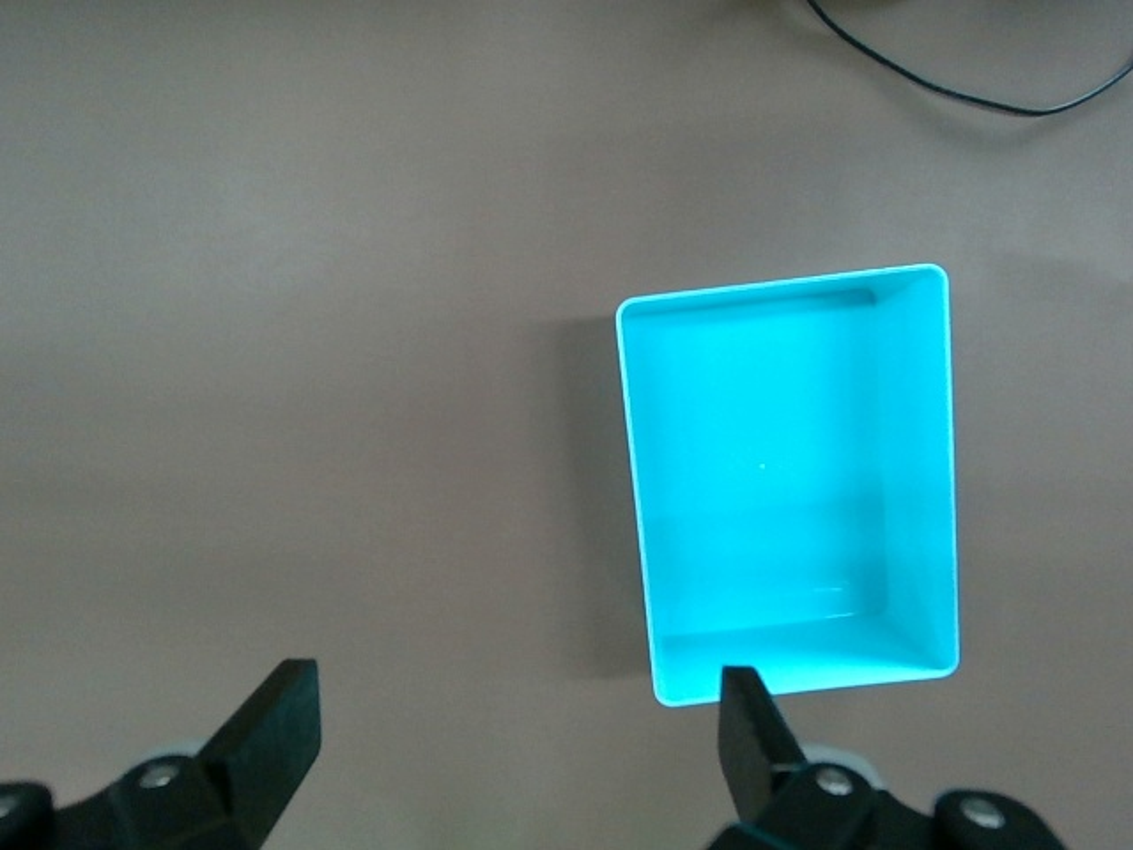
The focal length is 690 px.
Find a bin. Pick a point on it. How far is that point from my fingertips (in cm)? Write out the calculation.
Where the fingertips would meet: pixel (525, 677), depth ≈ 16.4 cm
Bin: pixel (921, 461), depth ≈ 55.3 cm
Forward = object depth − fingertip depth = 55.3 − 16.4 = 38.9 cm
Right of the fingertips ≈ 29.6 cm
Down from the fingertips ≈ -3.3 cm
Distance = √(forward² + right² + down²) = √(38.9² + 29.6² + (-3.3)²) = 49.0 cm
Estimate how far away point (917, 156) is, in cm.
57.3
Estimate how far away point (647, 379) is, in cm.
60.2
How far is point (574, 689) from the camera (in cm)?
64.7
